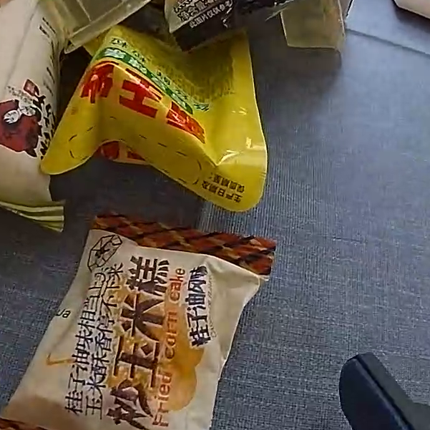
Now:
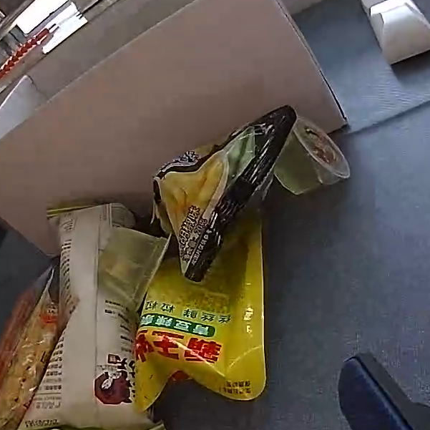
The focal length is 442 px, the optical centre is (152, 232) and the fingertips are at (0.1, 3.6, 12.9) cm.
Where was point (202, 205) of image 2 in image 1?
out of view
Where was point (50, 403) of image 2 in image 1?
out of view
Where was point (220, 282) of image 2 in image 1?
[188, 71]
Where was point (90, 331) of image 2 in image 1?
[14, 41]
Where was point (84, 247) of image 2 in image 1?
out of view
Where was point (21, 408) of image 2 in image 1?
out of view
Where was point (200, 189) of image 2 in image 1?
out of view
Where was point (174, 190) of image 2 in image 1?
out of view
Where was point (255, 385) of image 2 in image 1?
[249, 195]
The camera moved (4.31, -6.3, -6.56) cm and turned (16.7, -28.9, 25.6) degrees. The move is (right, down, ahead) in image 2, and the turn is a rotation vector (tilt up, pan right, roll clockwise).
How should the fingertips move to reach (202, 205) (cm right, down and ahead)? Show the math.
Match in image 1: out of view, so can't triangulate
Depth by eye ≈ 21.3 cm
Right of the camera = (x - centre x) × depth / focal length = (202 - 152) × 21.3 / 442 = 2.4 cm
Down from the camera = (y - centre y) × depth / focal length = (205 - 232) × 21.3 / 442 = -1.3 cm
Offset = (right, down, depth) - fingertips = (2.4, -1.3, 21.3) - (0.1, 3.6, 12.9) = (2.3, -4.9, 8.4) cm
Between the fingers? no
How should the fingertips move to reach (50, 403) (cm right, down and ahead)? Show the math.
Match in image 1: out of view, so can't triangulate
Depth by eye ≈ 20.1 cm
Right of the camera ≈ -5.0 cm
Down from the camera ≈ 8.4 cm
Offset = (right, down, depth) - fingertips = (-5.0, 8.4, 20.1) - (0.1, 3.6, 12.9) = (-5.1, 4.8, 7.2) cm
Between the fingers? no
